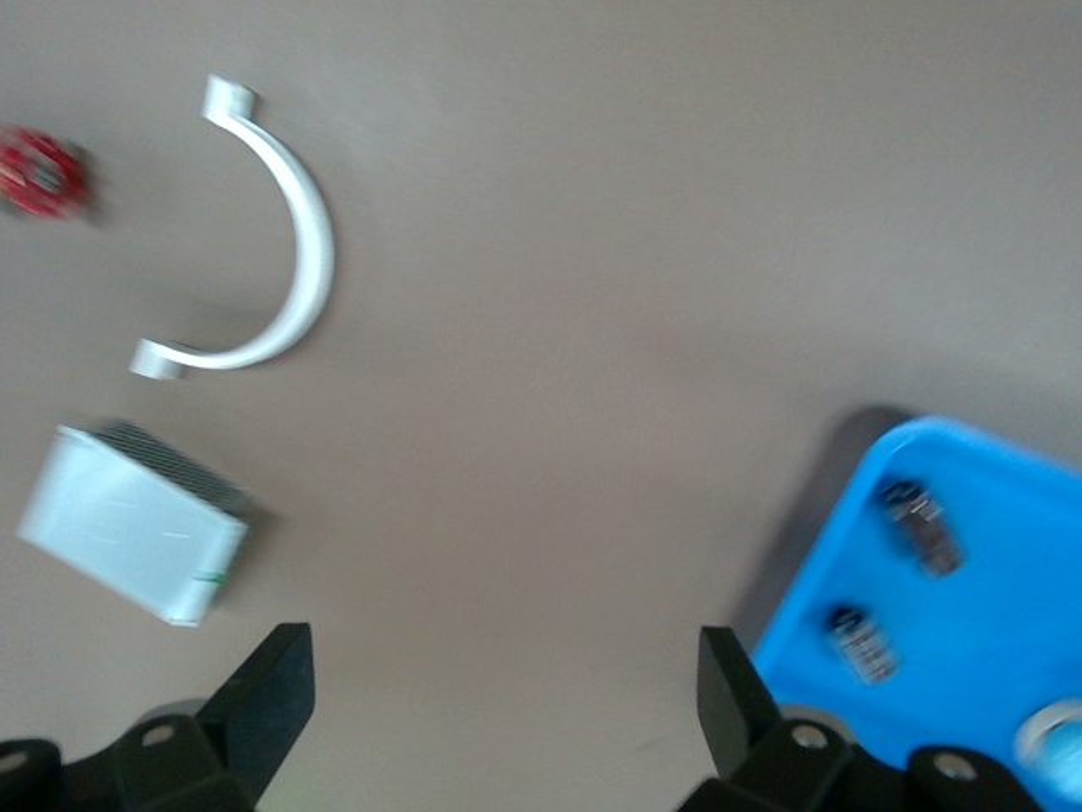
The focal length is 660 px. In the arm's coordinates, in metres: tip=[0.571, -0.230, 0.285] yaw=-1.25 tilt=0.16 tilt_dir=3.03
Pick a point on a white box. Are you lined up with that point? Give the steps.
White box: pixel (137, 521)
Where the gripper would land: (558, 407)
Error right in the image ≈ -0.291 m
Error up in the image ≈ -0.072 m
Image right, in the arm's axes = (cos(yaw), sin(yaw)) = (cos(-1.25), sin(-1.25)) = (0.315, -0.949)
Image up, in the arm's axes = (-sin(yaw), cos(yaw)) = (0.949, 0.315)
Move = error right * image right + error up * image up = -0.291 * (0.315, -0.949) + (-0.072) * (0.949, 0.315) = (-0.160, 0.253) m
Target = tip + move = (0.571, -0.230) + (-0.160, 0.253) = (0.411, 0.023) m
Length of the move = sqrt((-0.160)^2 + 0.253^2) = 0.299 m
Lined up (within 0.02 m)? 0.299 >= 0.02, so no
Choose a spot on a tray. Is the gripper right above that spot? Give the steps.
Tray: pixel (998, 574)
Where the gripper would land: (558, 407)
Error right in the image ≈ 0.303 m
Error up in the image ≈ -0.119 m
Image right, in the arm's axes = (cos(yaw), sin(yaw)) = (cos(-1.25), sin(-1.25)) = (0.315, -0.949)
Image up, in the arm's axes = (-sin(yaw), cos(yaw)) = (0.949, 0.315)
Move = error right * image right + error up * image up = 0.303 * (0.315, -0.949) + (-0.119) * (0.949, 0.315) = (-0.017, -0.325) m
Target = tip + move = (0.571, -0.230) + (-0.017, -0.325) = (0.554, -0.555) m
Length of the move = sqrt((-0.017)^2 + (-0.325)^2) = 0.325 m
Lined up (within 0.02 m)? 0.325 >= 0.02, so no
